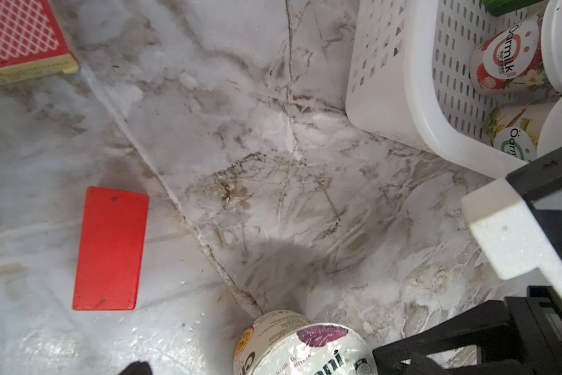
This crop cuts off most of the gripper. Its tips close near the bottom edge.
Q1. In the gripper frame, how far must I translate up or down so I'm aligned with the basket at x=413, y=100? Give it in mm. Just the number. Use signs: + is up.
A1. +69

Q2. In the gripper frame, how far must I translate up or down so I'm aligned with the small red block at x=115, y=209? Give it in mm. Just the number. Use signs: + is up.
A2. +21

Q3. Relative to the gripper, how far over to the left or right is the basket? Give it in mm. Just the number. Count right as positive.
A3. +56

